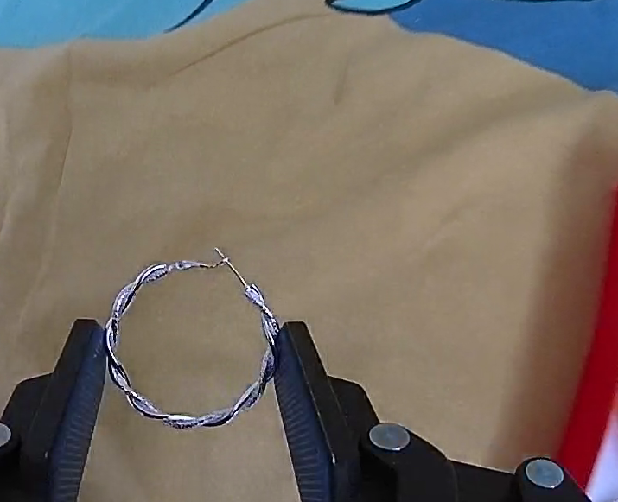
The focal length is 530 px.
How far away does the bedspread at [351, 147] sit from the point where this was shot? Answer in millimetres. Format: JSON
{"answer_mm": 218}
How far is the surface at [202, 345] from me, looking through this camera? Answer in millimetres. Format: JSON
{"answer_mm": 202}
I need the actual distance from the surface at [60, 277] to the bedspread at [351, 147], not the on-screen one. Answer in millimetres. Format: JSON
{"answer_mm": 135}
Range to the surface at [47, 291]? Answer in millimetres. Format: JSON
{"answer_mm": 209}
Check whether the distance from the camera to the surface at [60, 277] exceeds 100 millimetres. Format: JSON
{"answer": true}
How far is the surface at [72, 193] from me, looking through this camera? Answer in millimetres. Format: JSON
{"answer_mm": 220}
What's the camera's distance to the surface at [379, 301]? Answer in millimetres. Format: JSON
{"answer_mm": 201}
Compute the depth of the surface at [178, 442] in camera coordinates. Answer in millimetres. Format: JSON
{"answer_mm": 192}
